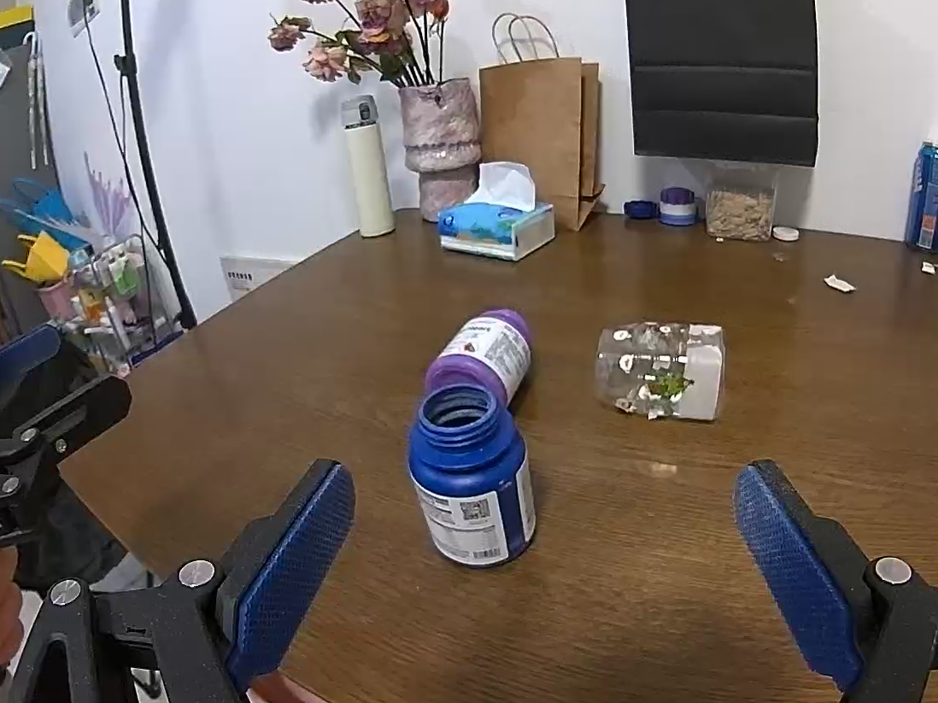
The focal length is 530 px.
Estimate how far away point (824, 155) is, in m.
0.705
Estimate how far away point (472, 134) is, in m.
0.841
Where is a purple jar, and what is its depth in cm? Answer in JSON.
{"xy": [489, 354], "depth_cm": 38.0}
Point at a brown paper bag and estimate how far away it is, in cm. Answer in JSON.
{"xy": [541, 108], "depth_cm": 76.8}
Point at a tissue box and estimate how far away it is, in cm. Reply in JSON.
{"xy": [469, 227], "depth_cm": 70.9}
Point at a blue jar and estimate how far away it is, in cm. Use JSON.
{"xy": [469, 459], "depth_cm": 24.6}
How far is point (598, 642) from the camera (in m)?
0.232
